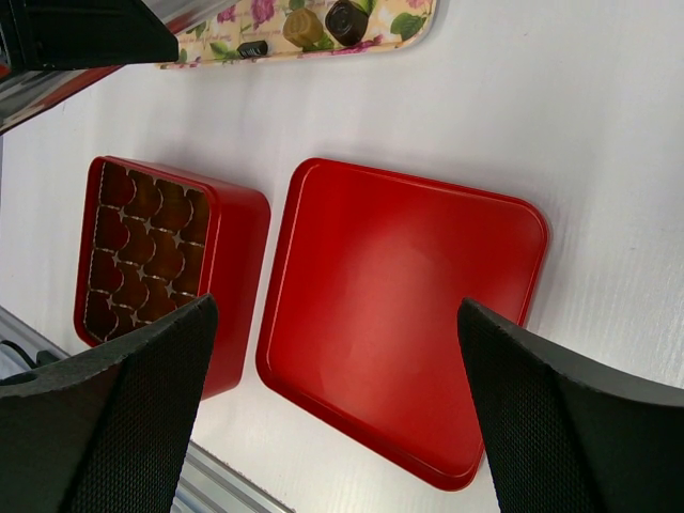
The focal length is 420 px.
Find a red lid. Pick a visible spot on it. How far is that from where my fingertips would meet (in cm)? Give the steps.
Where the fingertips would meet: pixel (335, 306), depth ≈ 14.9 cm
Red lid: pixel (383, 250), depth ≈ 28.9 cm
Ahead = object depth − fingertip depth = 28.9 − 14.9 = 14.0 cm
Right of the fingertips ≈ 3.0 cm
Down from the fingertips ≈ -2.2 cm
Total distance = √(ahead² + right² + down²) = √(14.0² + 3.0² + (-2.2)²) = 14.5 cm
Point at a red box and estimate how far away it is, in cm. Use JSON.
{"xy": [172, 235], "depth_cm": 34.7}
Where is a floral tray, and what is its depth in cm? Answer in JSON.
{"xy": [398, 21], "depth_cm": 27.4}
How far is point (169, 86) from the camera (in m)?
0.41
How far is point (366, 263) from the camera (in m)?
0.30
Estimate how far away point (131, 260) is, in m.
0.38
